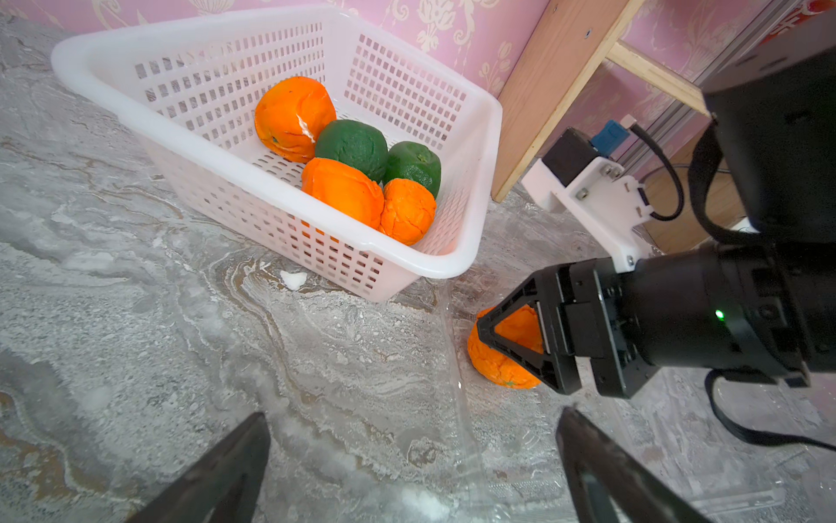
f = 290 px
- end effector centering move for the green fruit @ (349, 142): left by 5.9 centimeters, then up by 5.4 centimeters
- distance, fingertips to the white perforated plastic basket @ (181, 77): 28.4 centimeters
- alignment offset from the tool axis to the orange @ (294, 110): left by 11.4 centimeters, then up by 7.9 centimeters
